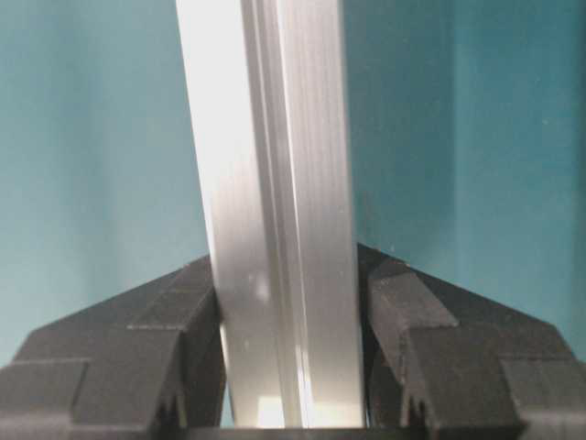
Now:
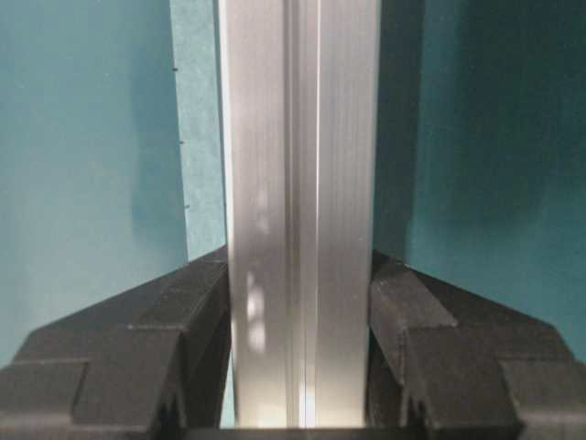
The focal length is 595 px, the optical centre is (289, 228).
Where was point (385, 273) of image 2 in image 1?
on the gripper
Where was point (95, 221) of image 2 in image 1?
[158, 160]
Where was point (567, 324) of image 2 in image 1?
[489, 215]
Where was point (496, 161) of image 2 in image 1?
[426, 101]
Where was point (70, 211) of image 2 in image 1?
[141, 154]
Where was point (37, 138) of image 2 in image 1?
[119, 106]
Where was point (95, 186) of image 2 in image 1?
[157, 136]
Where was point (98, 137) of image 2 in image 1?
[157, 103]
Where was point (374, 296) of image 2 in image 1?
on the gripper
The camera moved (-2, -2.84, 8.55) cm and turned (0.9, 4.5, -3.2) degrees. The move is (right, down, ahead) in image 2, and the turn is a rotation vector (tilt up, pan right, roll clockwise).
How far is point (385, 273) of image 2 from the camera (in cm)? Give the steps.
In image 1: it moves with the camera, so can't triangulate
Estimated depth ≈ 11.9 cm
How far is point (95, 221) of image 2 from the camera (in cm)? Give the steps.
In image 1: (158, 160)
Lens distortion: small
With the camera's turn undone = (158, 160) rotated by (-0.9, -4.5, 3.2) degrees = (112, 160)
Shift in y = 160 − 221 = -61 px
Pixels from centre = 160 − 228 = -68 px
Depth = (focal length × move down − pixels from centre × move ahead) ÷ shift = (595 × (-2.84) − (-68) × 8.55) ÷ (-61) = (-1689.8 − (-581.4)) ÷ (-61) = -1108.4 ÷ (-61) = 18.2 cm
